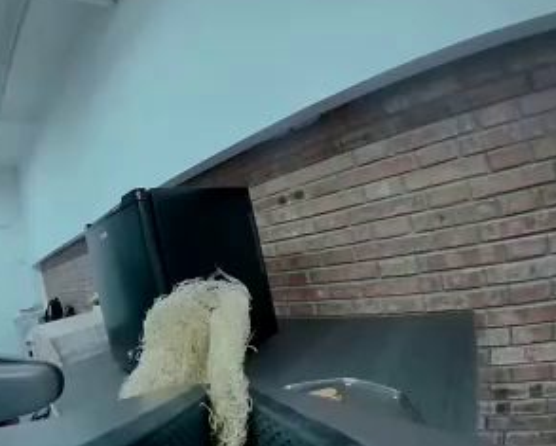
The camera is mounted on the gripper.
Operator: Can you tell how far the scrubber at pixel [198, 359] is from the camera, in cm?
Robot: 10.8
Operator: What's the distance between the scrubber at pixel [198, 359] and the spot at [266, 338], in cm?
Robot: 76.0
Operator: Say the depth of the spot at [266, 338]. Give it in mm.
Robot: 812
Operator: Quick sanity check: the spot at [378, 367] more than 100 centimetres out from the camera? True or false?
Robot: false
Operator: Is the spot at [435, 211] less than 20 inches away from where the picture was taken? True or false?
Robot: false
